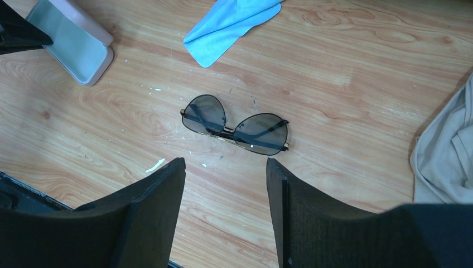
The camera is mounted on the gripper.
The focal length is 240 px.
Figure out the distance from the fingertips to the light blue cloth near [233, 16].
23.7 cm
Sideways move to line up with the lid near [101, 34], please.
18.1 cm to the left
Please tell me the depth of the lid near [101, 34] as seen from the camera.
33.2 cm
